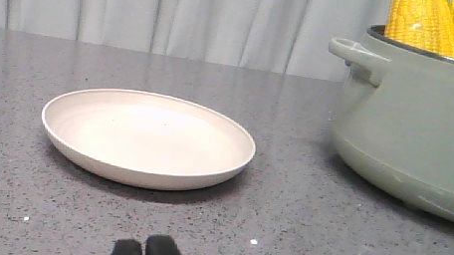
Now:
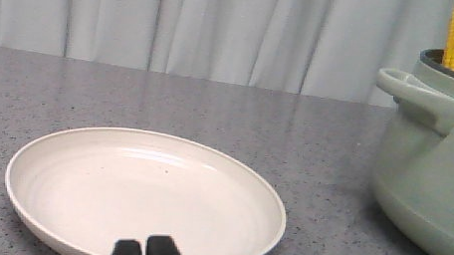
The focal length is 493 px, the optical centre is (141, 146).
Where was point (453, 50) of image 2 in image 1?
[391, 23]
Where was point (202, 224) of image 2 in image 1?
[191, 157]
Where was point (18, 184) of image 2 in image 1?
[50, 124]
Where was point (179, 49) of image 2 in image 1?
[178, 34]
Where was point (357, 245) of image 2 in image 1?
[314, 176]
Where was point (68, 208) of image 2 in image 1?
[88, 144]
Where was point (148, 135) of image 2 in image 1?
[150, 96]
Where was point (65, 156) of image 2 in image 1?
[84, 109]
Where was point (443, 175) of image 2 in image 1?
[375, 117]
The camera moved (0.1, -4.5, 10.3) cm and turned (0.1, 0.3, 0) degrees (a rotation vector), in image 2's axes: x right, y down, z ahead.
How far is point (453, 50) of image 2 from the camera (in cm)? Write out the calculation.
Same point in image 1: (391, 23)
Lens distortion: small
Without the rotation = (391, 23) rotated by (-0.1, -0.3, 0) degrees = (388, 24)
Shift in x = 388 - 453 = -65 px
Pixels from centre = 388 - 141 = 247 px
Depth = (focal length · move right - pixels from centre · move ahead) / shift = (493 · 0.1 - 247 · 10.3) / (-65) = (49.3 - 2544.1) / (-65) = -2494.8 / (-65) = 38.4 cm
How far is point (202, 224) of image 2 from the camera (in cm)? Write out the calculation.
Same point in image 1: (191, 157)
Lens distortion: small
Without the rotation = (191, 157) rotated by (-0.1, -0.3, 0) degrees = (188, 158)
Shift in y = 158 - 224 = -66 px
Pixels from centre = 158 - 146 = 12 px
Depth = (focal length · move down - pixels from centre · move ahead) / shift = (493 · (-4.5) - 12 · 10.3) / (-66) = (-2218.5 - 123.6) / (-66) = -2342.1 / (-66) = 35.5 cm
